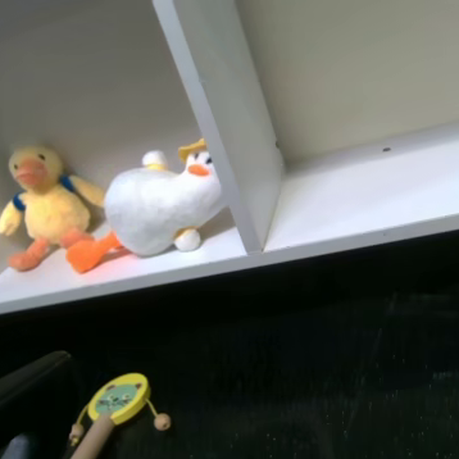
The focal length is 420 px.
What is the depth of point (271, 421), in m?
0.290
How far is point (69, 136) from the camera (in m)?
0.469
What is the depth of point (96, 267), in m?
0.382
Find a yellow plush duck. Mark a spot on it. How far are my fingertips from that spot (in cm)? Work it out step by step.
Where the fingertips would meet: at (279, 363), depth ≈ 9.9 cm
Yellow plush duck: at (48, 203), depth ≈ 44.5 cm
Ahead = object depth − fingertip depth = 44.5 − 9.9 = 34.6 cm
Right of the fingertips ≈ -24.6 cm
Down from the fingertips ≈ -6.4 cm
Distance = √(ahead² + right² + down²) = √(34.6² + (-24.6)² + (-6.4)²) = 42.9 cm
